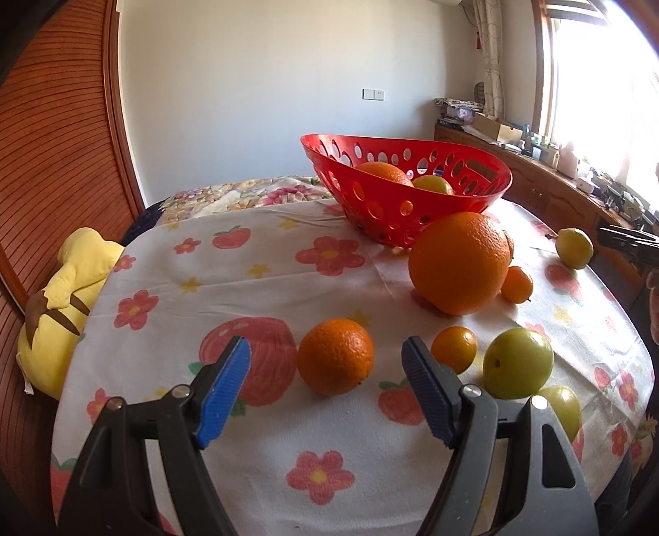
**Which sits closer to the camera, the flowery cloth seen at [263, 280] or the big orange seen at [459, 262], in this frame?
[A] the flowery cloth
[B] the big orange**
[B]

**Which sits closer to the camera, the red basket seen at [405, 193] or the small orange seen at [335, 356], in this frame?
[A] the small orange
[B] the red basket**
[A]

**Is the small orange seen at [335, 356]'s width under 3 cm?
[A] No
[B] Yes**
[A]

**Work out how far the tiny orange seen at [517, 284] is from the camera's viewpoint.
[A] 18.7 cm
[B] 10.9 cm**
[A]

